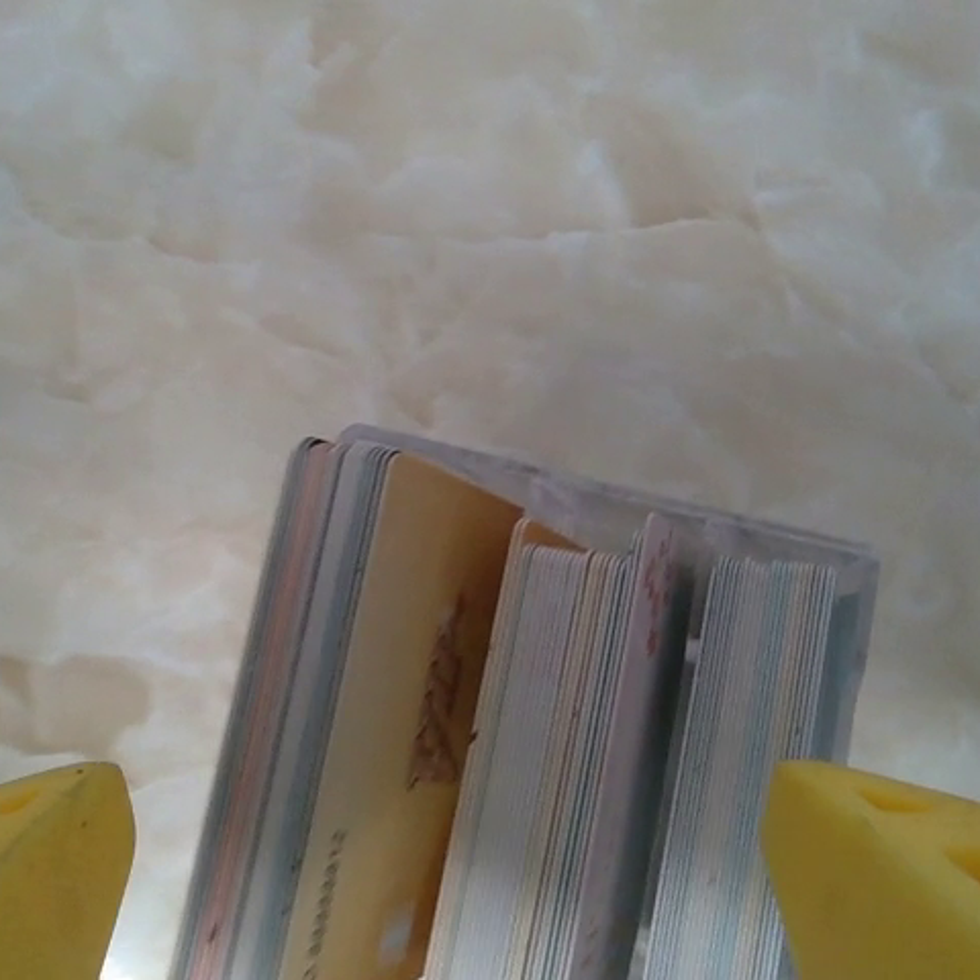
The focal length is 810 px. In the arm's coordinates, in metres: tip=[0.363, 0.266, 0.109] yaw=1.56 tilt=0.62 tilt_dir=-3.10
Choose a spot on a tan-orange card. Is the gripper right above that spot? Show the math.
Tan-orange card: at (384, 715)
Where the gripper would land: (455, 759)
Offset right in the picture ≈ -0.011 m
Offset up in the picture ≈ 0.007 m
Picture right, in the arm's axes = (cos(yaw), sin(yaw)) = (cos(1.56), sin(1.56)) = (0.011, 1.000)
Picture up, in the arm's axes = (-sin(yaw), cos(yaw)) = (-1.000, 0.011)
Move = offset right × picture right + offset up × picture up = -0.011 × (0.011, 1.000) + 0.007 × (-1.000, 0.011) = (-0.007, -0.011) m
New position = tip + move = (0.363, 0.266) + (-0.007, -0.011) = (0.356, 0.255) m
Length of the move = √((-0.007)² + (-0.011)²) = 0.013 m
Lined up (within 0.02 m)? 0.013 < 0.02, so yes
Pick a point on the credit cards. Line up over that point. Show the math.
Credit cards: at (484, 756)
Where the gripper would land: (455, 759)
Offset right in the picture ≈ 0.004 m
Offset up in the picture ≈ 0.000 m
Picture right, in the arm's axes = (cos(yaw), sin(yaw)) = (cos(1.56), sin(1.56)) = (0.011, 1.000)
Picture up, in the arm's axes = (-sin(yaw), cos(yaw)) = (-1.000, 0.011)
Move = offset right × picture right + offset up × picture up = 0.004 × (0.011, 1.000) + 0.000 × (-1.000, 0.011) = (0.000, 0.004) m
New position = tip + move = (0.363, 0.266) + (0.000, 0.004) = (0.363, 0.270) m
Length of the move = √(0.000² + 0.004²) = 0.004 m
Lined up before the move (within 0.02 m)? 0.004 < 0.02, so yes
